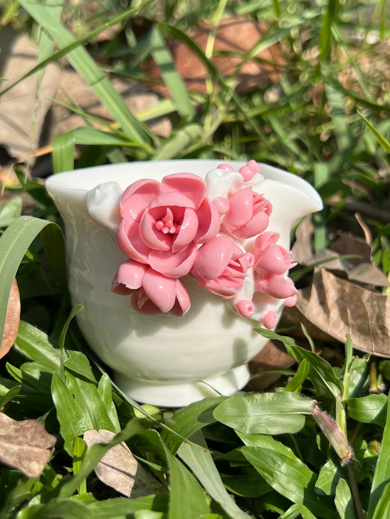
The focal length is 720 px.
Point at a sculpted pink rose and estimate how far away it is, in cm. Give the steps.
Position in the image: (163, 240)
Opposite edges: (144, 313), (179, 174)
Span in the image = sqrt((179 - 144)**2 + (313 - 174)**2) = 143 px
True span ~ 4.5 cm
Depth = focal length * true span / span in the image = 720 * 4.5 / 143 = 22.7 cm
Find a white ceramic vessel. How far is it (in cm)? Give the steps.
Position in the image: (165, 338)
Opposite edges: (127, 163), (194, 400)
Span in the image = sqrt((194 - 127)**2 + (400 - 163)**2) = 246 px
True span ~ 8.6 cm
Depth = focal length * true span / span in the image = 720 * 8.6 / 246 = 25.2 cm
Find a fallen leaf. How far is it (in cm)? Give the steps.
Position in the image: (226, 64)
Opposite edges: (144, 67), (281, 50)
Span in the image = sqrt((281 - 144)**2 + (67 - 50)**2) = 138 px
True span ~ 8.0 cm
Depth = focal length * true span / span in the image = 720 * 8.0 / 138 = 41.7 cm
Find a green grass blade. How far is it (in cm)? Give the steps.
Position in the image: (171, 76)
Opposite edges: (152, 29), (190, 119)
Span in the image = sqrt((190 - 152)**2 + (119 - 29)**2) = 98 px
True span ~ 4.9 cm
Depth = focal length * true span / span in the image = 720 * 4.9 / 98 = 36.0 cm
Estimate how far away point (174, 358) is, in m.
0.248
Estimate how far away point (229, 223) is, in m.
0.233
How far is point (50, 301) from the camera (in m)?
0.310
